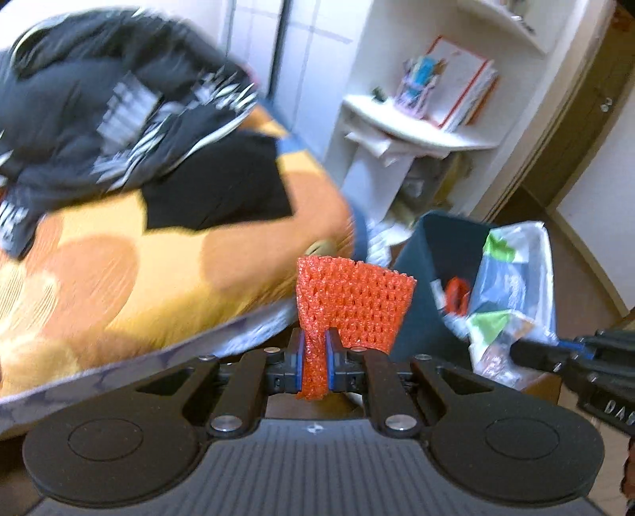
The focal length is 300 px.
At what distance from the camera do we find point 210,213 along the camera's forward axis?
1.292 feet

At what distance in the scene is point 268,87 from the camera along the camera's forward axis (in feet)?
3.621

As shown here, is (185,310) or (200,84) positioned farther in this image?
(200,84)

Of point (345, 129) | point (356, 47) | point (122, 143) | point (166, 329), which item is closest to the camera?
point (166, 329)

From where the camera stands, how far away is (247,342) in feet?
1.488

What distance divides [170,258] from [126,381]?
0.665 ft

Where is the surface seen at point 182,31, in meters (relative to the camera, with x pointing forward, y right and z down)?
(0.365, -0.237, -0.414)

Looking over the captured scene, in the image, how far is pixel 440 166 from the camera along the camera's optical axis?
36.70 inches

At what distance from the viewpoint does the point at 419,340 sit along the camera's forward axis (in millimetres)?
377

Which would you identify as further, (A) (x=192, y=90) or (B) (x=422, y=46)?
(B) (x=422, y=46)

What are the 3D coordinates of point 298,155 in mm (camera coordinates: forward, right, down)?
(537, -34, -205)

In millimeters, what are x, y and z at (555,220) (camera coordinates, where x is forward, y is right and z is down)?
(1618, 1731, -314)

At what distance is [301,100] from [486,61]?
2.248ft

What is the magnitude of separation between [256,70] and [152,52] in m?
0.927

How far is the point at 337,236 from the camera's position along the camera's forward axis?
471 mm

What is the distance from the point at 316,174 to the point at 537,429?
1.688 feet

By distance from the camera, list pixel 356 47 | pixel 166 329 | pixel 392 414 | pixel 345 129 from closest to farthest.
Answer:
1. pixel 392 414
2. pixel 166 329
3. pixel 356 47
4. pixel 345 129

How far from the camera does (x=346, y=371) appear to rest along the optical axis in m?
0.096

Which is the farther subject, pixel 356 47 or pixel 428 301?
pixel 356 47

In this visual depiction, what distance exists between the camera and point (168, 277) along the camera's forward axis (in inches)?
13.70

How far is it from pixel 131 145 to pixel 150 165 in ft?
0.202

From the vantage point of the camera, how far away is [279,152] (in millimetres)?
529

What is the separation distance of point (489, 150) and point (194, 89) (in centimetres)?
101.3
